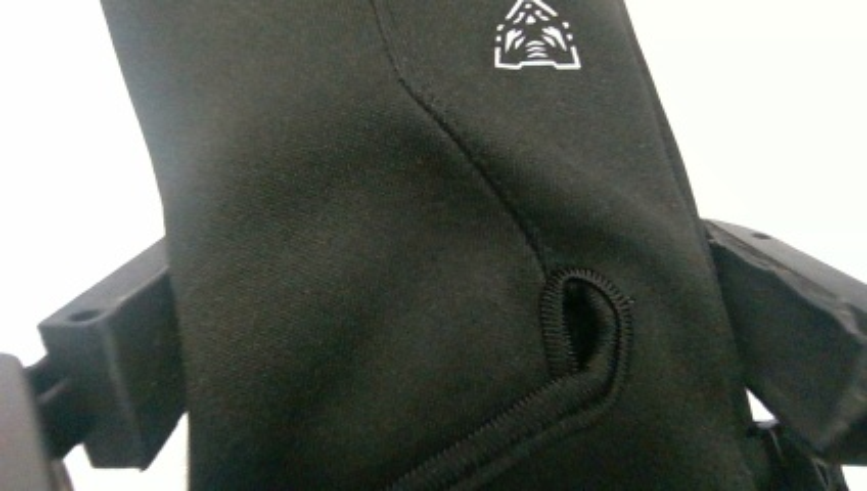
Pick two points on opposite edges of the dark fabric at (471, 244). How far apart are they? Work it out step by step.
Actual span ≈ 8.7 cm
Edges: (168, 244), (702, 244)
Span in the image = 702 − 168 = 534 px
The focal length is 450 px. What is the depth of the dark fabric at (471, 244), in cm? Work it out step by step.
Depth = focal length × actual span / span in the image = 450 × 8.7 / 534 = 7.3 cm
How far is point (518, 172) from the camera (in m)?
0.07
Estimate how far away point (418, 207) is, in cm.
7.2
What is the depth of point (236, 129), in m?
0.07
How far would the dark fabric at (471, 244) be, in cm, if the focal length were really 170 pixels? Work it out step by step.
Depth = focal length × actual span / span in the image = 170 × 8.7 / 534 = 2.8 cm
